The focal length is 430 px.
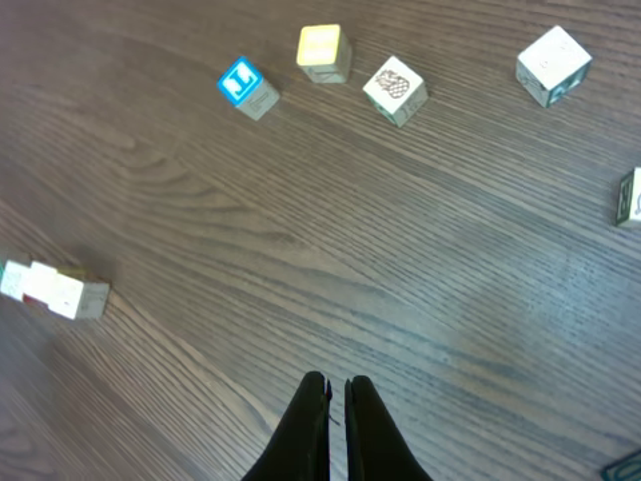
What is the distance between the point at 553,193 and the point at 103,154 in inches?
15.15

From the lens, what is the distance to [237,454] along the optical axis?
1.075ft

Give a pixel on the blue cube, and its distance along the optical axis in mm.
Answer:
[246, 87], 328 mm

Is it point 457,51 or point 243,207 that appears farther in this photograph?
point 243,207

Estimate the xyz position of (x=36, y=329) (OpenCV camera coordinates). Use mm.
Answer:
(-264, 83, 420)

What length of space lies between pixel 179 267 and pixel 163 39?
0.214 metres

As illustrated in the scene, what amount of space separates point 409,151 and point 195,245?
7.41 inches

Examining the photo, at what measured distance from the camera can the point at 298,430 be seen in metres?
0.070

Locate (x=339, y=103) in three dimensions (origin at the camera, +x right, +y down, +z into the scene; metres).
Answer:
(0.015, -0.105, 0.331)

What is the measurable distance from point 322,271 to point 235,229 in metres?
0.083

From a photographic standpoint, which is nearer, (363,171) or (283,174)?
(363,171)

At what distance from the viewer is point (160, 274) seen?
37.4 cm

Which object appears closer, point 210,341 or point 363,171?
point 363,171

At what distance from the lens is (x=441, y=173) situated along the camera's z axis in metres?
0.296

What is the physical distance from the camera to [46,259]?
42.6 centimetres

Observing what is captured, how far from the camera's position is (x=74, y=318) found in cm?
40.4

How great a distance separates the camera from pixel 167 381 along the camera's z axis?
1.176 ft

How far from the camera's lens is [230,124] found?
0.367 m
